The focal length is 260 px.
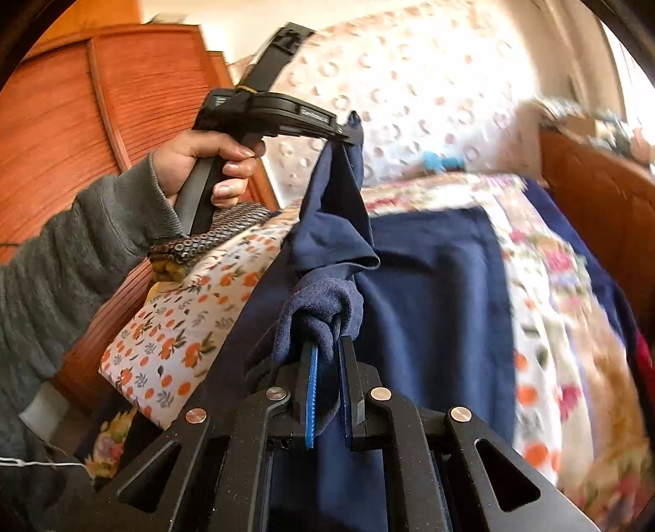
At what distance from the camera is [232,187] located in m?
0.232

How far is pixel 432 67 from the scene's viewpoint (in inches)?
57.15

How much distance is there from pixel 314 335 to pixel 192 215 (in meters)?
0.192

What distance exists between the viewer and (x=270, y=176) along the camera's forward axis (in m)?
2.261

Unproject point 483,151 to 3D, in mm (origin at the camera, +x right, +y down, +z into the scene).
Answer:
(1285, -963, 1718)

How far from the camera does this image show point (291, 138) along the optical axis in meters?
2.023

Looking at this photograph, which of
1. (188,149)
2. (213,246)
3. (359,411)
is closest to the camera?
(359,411)

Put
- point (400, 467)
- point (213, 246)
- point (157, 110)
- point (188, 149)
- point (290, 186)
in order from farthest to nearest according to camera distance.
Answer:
point (290, 186) > point (157, 110) > point (213, 246) > point (188, 149) > point (400, 467)

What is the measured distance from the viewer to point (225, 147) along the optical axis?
207 millimetres

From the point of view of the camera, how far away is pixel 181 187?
0.720 feet

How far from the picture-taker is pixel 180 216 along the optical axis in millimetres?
222

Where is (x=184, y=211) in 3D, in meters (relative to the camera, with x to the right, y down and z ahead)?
(-0.139, -0.054, 0.222)

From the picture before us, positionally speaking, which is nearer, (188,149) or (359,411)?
(359,411)

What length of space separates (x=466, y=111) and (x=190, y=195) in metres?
2.185

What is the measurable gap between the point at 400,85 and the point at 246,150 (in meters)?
2.014

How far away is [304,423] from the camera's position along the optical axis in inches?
2.57

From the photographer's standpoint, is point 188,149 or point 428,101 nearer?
point 188,149

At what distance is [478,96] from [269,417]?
2346mm

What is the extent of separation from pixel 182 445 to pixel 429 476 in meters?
0.062

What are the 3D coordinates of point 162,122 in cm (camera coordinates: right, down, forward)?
(-87.9, -78.6, 102.6)

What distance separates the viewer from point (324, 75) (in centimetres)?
167.2

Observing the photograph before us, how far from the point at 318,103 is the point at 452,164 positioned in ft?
3.927

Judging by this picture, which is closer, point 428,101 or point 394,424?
point 394,424
